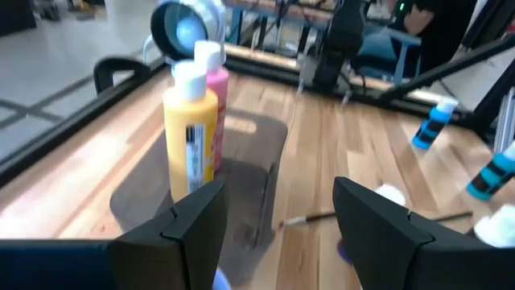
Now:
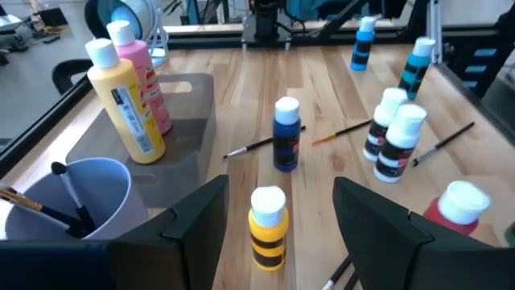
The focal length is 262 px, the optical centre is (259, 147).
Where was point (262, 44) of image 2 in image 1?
[319, 90]
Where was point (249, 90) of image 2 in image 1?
[305, 141]
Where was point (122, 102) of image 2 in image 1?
[193, 141]
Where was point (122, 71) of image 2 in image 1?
[206, 107]
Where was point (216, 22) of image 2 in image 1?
[250, 43]
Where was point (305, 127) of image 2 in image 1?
hidden
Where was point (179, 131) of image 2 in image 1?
[228, 174]
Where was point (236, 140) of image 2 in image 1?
[293, 205]
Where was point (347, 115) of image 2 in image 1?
[415, 203]
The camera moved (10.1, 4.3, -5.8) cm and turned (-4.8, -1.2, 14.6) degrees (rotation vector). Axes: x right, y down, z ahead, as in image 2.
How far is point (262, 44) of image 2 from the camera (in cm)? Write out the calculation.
In image 1: (319, 90)
Lens distortion: small
Without the rotation = (319, 90) rotated by (4.8, 1.2, -14.6) degrees = (307, 52)
Parallax in x = 307 - 262 = 45 px
Pixels from centre = 307 - 259 = 48 px
Depth = (focal length * move right - pixels from centre * move ahead) / parallax = (262 * 10.1 - 48 * (-5.8)) / 45 = (2646.2 - (-278.4)) / 45 = 2924.6 / 45 = 65.0 cm
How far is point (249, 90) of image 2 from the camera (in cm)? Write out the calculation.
In image 1: (305, 141)
Lens distortion: small
Without the rotation = (305, 141) rotated by (4.8, 1.2, -14.6) degrees = (305, 107)
Parallax in x = 305 - 249 = 56 px
Pixels from centre = 305 - 259 = 46 px
Depth = (focal length * move right - pixels from centre * move ahead) / parallax = (262 * 10.1 - 46 * (-5.8)) / 56 = (2646.2 - (-266.8)) / 56 = 2913 / 56 = 52.0 cm
